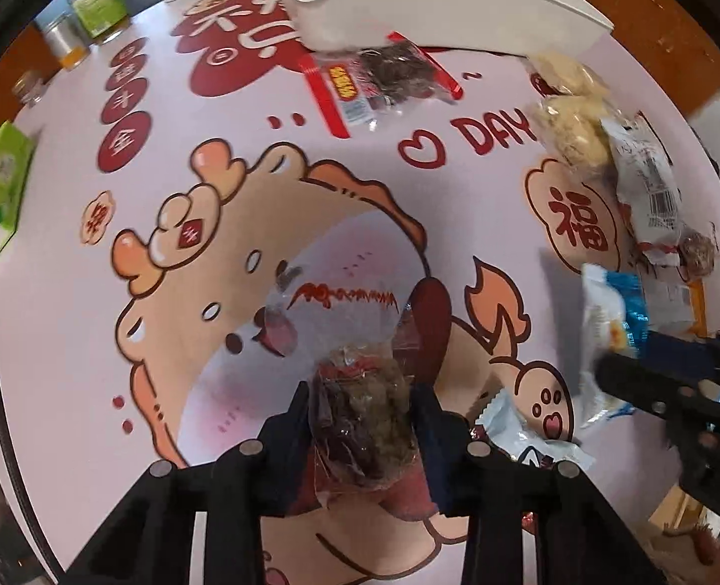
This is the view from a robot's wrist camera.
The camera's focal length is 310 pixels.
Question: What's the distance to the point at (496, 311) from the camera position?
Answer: Around 0.145 m.

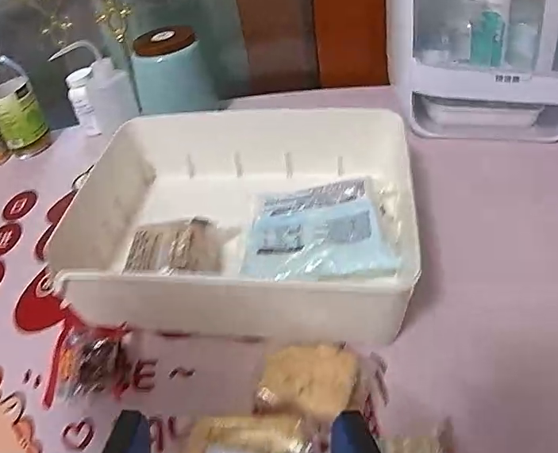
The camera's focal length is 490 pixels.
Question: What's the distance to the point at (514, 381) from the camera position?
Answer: Around 0.356 m.

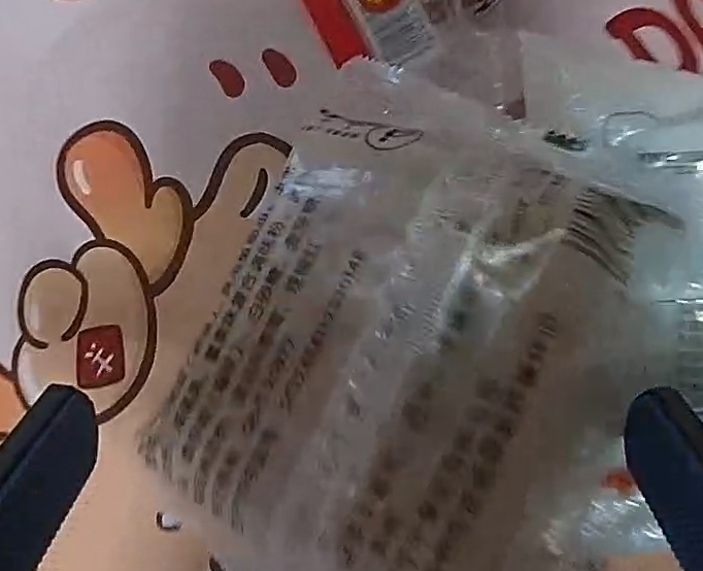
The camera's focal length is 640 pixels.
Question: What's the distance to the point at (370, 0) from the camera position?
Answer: Around 0.162 m.

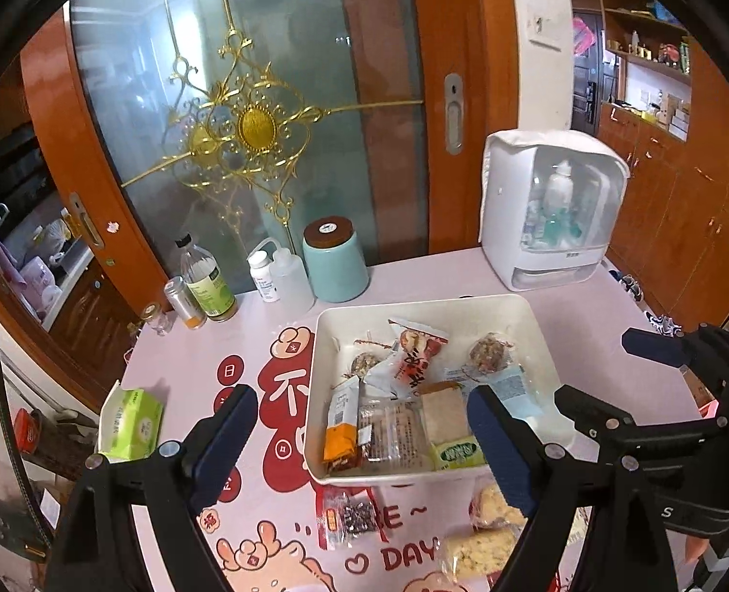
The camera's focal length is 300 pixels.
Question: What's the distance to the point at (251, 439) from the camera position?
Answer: Around 0.386 m.

